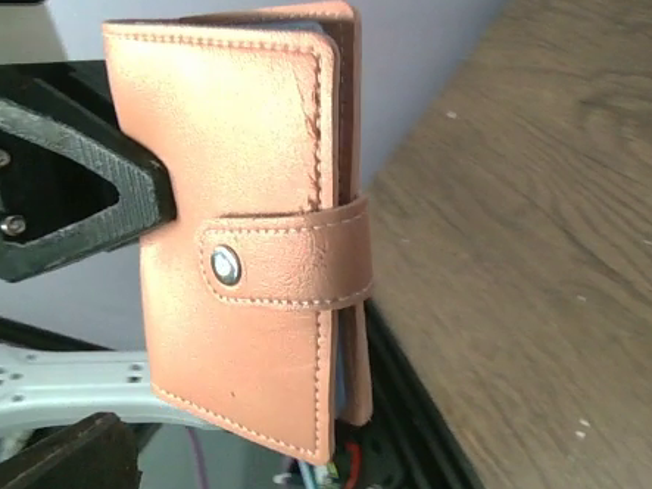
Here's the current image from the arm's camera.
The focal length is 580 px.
Query: After going 3 inches forward, am I still short of the card holder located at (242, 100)? Answer in JSON.
Result: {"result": false}
Query: The card holder: left or right of the hand? Answer in JSON.
Result: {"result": "left"}
Query: Estimate the distance from the fingertips to the strap. (Unit: inches) Answer in JSON.
Result: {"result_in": 2}
